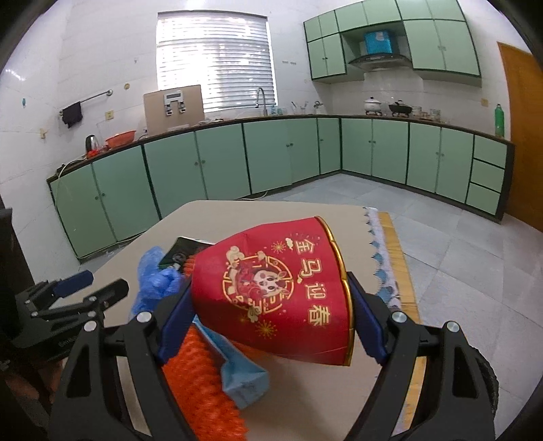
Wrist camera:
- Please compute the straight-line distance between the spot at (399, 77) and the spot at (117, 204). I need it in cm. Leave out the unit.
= 326
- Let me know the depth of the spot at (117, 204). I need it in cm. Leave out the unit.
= 127
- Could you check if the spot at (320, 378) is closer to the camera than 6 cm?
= no
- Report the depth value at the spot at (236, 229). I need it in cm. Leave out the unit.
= 43
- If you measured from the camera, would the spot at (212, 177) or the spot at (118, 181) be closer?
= spot at (118, 181)
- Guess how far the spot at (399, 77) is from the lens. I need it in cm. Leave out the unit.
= 176
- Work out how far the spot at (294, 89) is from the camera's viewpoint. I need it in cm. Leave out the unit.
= 236
